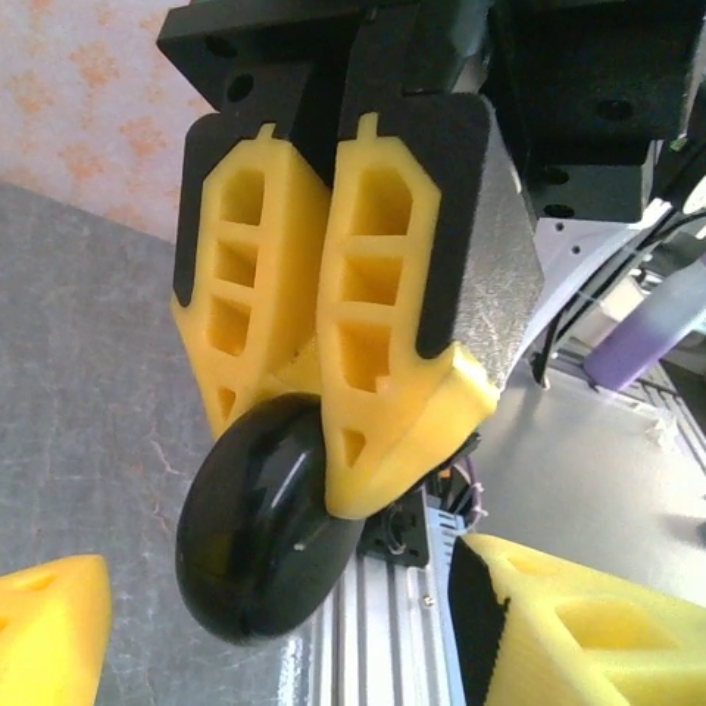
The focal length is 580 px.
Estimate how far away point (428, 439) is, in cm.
9.7
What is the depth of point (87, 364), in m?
0.554
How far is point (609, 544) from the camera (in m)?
0.632
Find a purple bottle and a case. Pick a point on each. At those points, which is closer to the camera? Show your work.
Purple bottle: pixel (675, 316), depth: about 76.8 cm
Case: pixel (256, 539), depth: about 9.1 cm
Depths: 9.1 < 76.8
Closer to the camera: case
